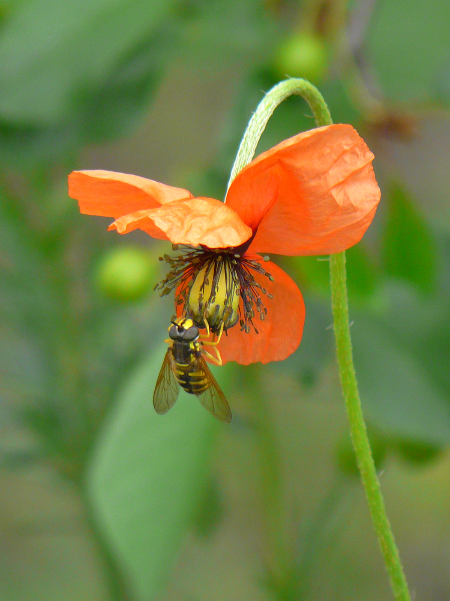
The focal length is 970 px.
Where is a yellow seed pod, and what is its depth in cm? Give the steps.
Position in the image: (214, 296)
Endpoints: (214, 331), (216, 261)
Apparent size = sqrt((216 - 214)^2 + (331 - 261)^2) = 70 px
Physical size ≈ 1.2 cm
Depth = focal length * physical size / apparent size = 970 * 1.2 / 70 = 16.6 cm
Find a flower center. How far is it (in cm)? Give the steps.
Position in the image: (216, 287)
Endpoints: (160, 259), (266, 309)
Apparent size = sqrt((266 - 160)^2 + (309 - 259)^2) = 117 px
Physical size ≈ 2.0 cm
Depth = focal length * physical size / apparent size = 970 * 2.0 / 117 = 16.6 cm
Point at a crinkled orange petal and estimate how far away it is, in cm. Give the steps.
Position in the image: (309, 193)
Endpoints: (244, 221), (371, 166)
Apparent size = sqrt((371 - 244)^2 + (221 - 166)^2) = 138 px
Physical size ≈ 2.0 cm
Depth = focal length * physical size / apparent size = 970 * 2.0 / 138 = 14.1 cm
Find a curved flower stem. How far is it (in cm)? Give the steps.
Position in the image: (268, 112)
Endpoints: (226, 187), (313, 86)
Apparent size = sqrt((313 - 226)^2 + (187 - 86)^2) = 133 px
Physical size ≈ 2.0 cm
Depth = focal length * physical size / apparent size = 970 * 2.0 / 133 = 14.6 cm
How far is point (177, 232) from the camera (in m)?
0.139
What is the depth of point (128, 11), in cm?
23.9
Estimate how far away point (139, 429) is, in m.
0.209
